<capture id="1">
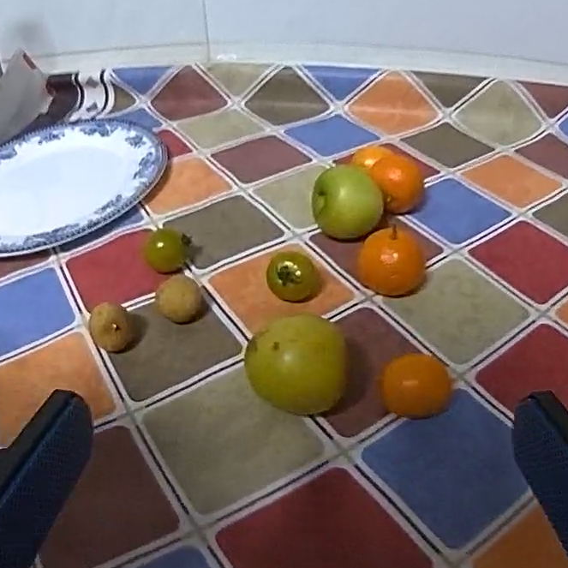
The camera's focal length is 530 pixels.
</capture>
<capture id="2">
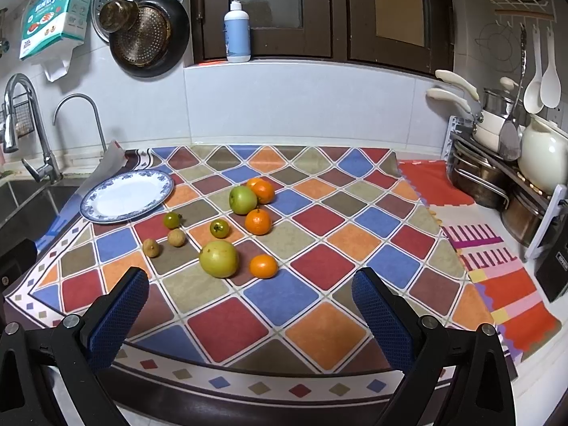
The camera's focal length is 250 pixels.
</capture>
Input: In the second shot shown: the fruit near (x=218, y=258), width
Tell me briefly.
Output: Best guess: 5.1 cm.
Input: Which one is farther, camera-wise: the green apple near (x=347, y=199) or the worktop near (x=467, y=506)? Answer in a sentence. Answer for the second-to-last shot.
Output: The more distant is the green apple.
